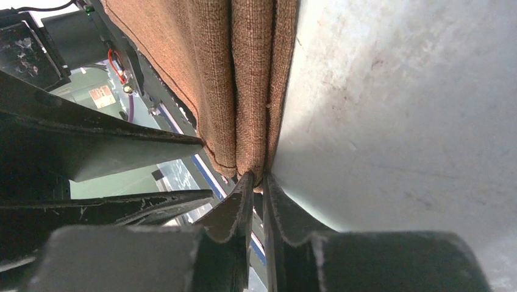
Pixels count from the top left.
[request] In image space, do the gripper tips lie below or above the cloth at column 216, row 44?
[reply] Below
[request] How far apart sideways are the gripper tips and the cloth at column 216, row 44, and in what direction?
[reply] 0.014 m to the left
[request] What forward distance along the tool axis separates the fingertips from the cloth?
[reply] Approximately 0.006 m
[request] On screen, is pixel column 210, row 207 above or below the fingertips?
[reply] Below
